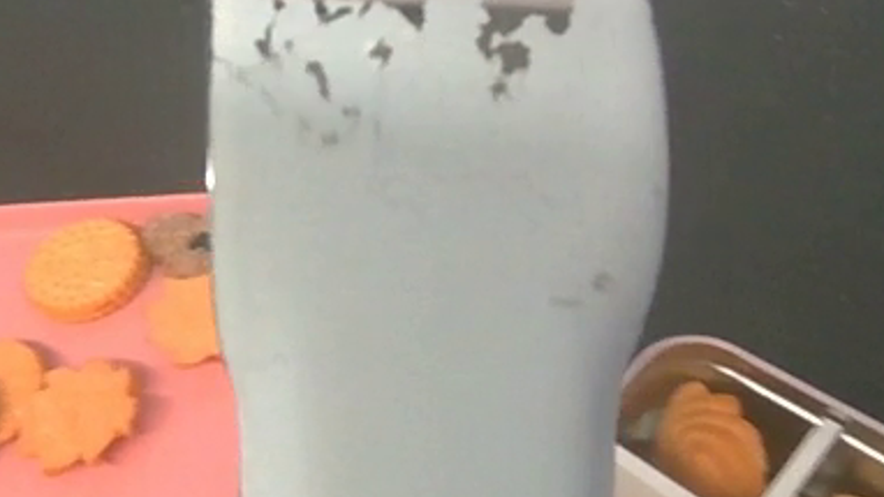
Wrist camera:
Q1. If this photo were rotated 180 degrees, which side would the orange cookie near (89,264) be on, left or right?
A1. right

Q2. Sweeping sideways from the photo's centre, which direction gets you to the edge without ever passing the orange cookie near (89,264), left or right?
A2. right

